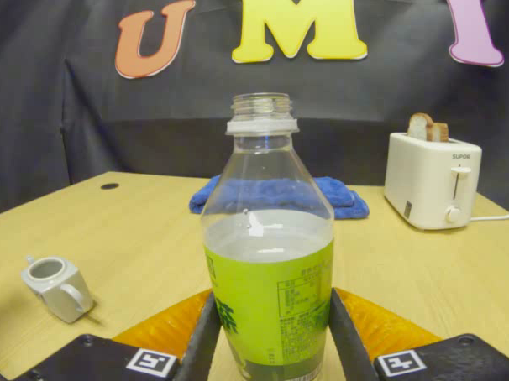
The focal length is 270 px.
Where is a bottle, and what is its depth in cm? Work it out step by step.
Position in the image: (266, 215)
Edges: (203, 242), (333, 245)
Apparent size = √((333 - 203)² + (245 - 242)²) = 130 px
Actual size ≈ 5.4 cm
Distance from the camera = focal length · actual size / apparent size = 270 · 5.4 / 130 = 11.2 cm
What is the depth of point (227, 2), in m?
0.661
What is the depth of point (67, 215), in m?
0.463
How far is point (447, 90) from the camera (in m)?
0.545
